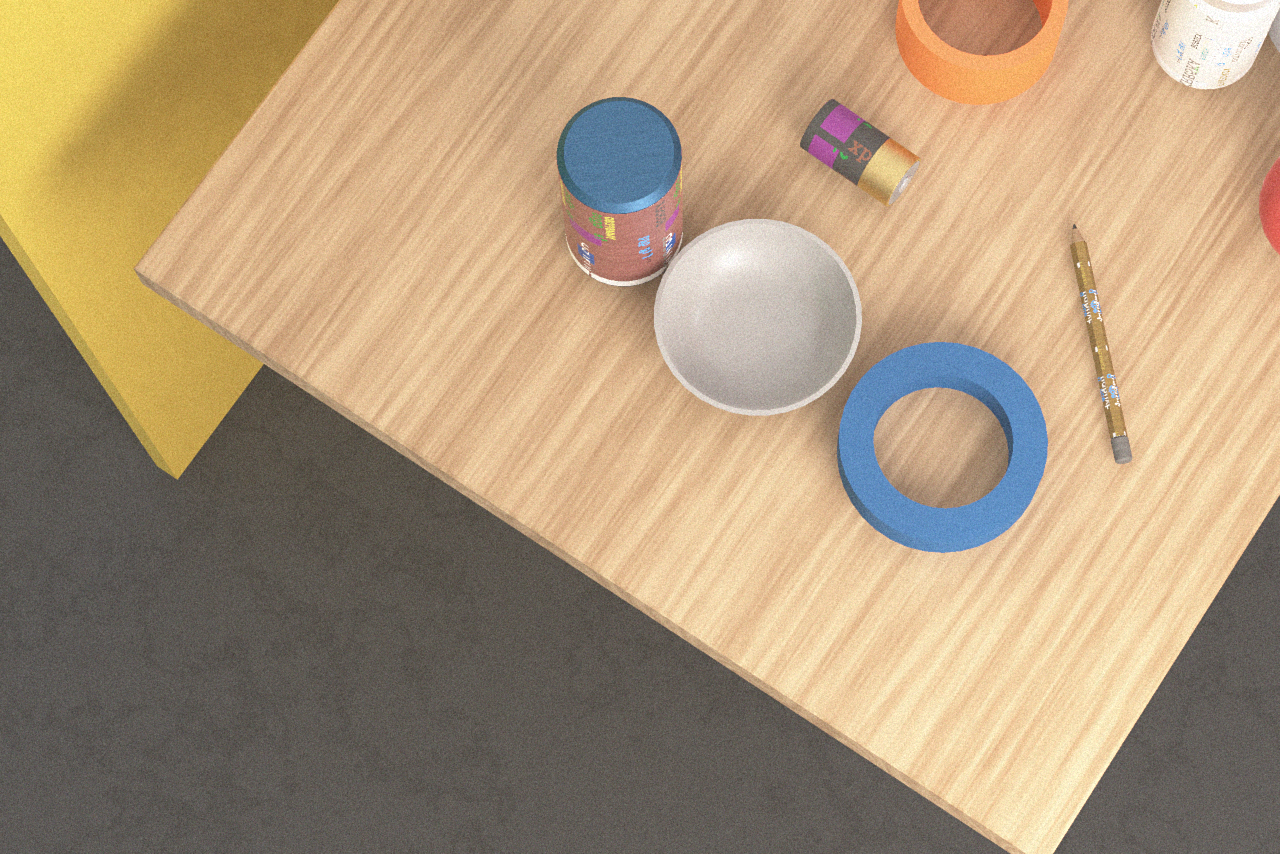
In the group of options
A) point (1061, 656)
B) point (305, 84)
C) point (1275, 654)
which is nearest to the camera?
point (1061, 656)

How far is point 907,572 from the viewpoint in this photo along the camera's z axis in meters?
1.506

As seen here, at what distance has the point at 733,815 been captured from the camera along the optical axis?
208.6cm

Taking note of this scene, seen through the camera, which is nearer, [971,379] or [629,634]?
[971,379]

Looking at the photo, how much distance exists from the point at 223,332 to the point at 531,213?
0.188m

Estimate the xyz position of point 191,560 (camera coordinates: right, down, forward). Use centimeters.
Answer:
(-34.9, 10.4, 215.1)

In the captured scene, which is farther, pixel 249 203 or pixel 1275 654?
pixel 1275 654

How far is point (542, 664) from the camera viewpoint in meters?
2.122

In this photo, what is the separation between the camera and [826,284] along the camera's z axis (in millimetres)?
1539

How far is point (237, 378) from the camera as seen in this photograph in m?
2.160

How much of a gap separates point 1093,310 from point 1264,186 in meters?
0.115

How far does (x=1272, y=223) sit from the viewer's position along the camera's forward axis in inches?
59.58

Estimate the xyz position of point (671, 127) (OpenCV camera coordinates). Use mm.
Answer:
(17, -158, 1455)

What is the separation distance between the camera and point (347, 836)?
82.18 inches

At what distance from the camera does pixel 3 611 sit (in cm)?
214.2

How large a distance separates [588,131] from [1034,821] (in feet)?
1.427

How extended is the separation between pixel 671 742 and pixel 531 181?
65.6 cm
